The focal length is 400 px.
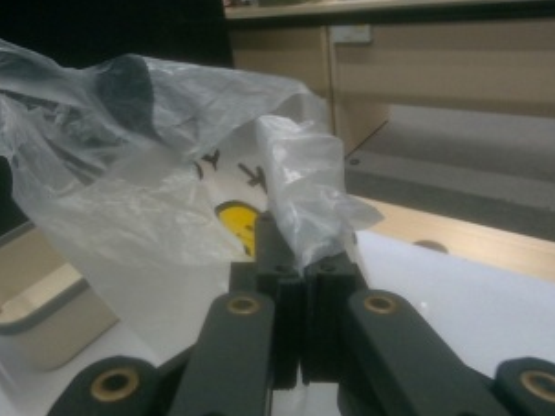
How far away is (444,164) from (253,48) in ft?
3.541

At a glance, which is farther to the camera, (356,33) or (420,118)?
(420,118)

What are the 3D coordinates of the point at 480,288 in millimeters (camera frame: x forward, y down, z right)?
(445, 88, 221)

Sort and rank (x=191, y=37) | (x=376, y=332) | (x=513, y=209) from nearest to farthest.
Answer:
1. (x=376, y=332)
2. (x=191, y=37)
3. (x=513, y=209)

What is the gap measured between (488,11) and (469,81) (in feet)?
1.955

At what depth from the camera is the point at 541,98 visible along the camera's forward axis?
4.723 feet

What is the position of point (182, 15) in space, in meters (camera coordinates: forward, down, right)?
(1.382, -0.675, -0.336)

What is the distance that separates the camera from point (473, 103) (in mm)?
1579

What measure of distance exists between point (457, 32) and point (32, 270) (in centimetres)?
154.2

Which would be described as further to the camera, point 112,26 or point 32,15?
point 112,26

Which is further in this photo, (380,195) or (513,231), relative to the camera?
(380,195)

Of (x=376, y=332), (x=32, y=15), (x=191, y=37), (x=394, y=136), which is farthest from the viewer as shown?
(x=394, y=136)

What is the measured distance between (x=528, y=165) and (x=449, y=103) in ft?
1.785

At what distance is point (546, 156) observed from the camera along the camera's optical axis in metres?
1.896

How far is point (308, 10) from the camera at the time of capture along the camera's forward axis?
132.6 cm

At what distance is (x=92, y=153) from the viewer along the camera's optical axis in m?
0.188

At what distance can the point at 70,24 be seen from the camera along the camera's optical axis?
1.120 m

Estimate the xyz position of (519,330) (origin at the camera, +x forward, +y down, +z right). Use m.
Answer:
(0.396, 0.119, 0.234)

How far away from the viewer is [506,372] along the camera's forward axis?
60 mm

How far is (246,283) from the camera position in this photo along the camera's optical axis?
0.289 feet

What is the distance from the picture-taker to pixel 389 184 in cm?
187.5

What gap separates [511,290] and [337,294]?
43.2cm

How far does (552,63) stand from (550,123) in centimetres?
93.2
